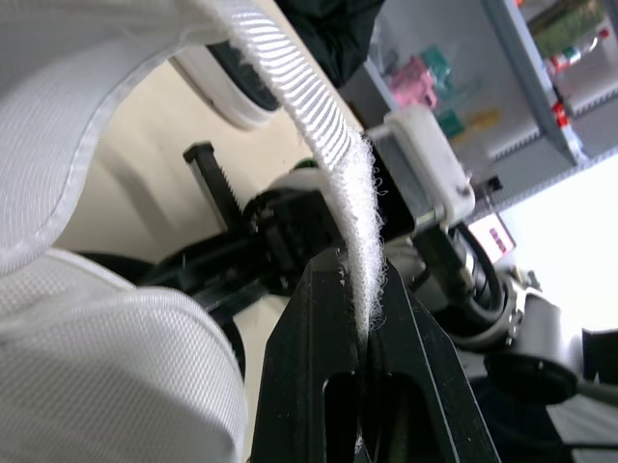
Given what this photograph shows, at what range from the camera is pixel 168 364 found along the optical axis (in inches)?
3.83

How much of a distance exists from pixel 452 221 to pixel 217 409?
0.331 ft

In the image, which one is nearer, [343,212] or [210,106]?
[343,212]

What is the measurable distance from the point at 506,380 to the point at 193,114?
0.968 feet

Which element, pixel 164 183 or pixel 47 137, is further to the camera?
pixel 164 183

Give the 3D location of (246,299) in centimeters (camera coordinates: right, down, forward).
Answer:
(-2.5, 2.7, 15.5)

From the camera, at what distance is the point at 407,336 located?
0.063 m

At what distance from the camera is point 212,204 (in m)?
0.188

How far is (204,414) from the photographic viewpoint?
0.317 ft

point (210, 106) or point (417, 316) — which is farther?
point (210, 106)

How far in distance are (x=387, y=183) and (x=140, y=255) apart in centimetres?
12.1

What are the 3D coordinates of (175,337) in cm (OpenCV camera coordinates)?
(-3.6, 2.8, 10.2)

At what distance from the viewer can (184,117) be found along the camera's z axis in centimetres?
26.2

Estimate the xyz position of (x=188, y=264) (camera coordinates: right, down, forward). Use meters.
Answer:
(-0.043, 0.011, 0.137)

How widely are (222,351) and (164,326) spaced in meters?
0.018

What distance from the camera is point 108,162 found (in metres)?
0.194

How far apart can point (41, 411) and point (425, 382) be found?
82 millimetres

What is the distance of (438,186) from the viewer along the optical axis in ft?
0.447

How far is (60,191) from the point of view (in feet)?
0.313

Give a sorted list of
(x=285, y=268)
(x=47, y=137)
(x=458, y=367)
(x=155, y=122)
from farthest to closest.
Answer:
(x=155, y=122)
(x=285, y=268)
(x=47, y=137)
(x=458, y=367)

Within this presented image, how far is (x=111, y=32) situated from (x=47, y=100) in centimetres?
2.3

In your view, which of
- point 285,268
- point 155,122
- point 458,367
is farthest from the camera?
point 155,122

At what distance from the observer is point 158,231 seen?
0.655 feet
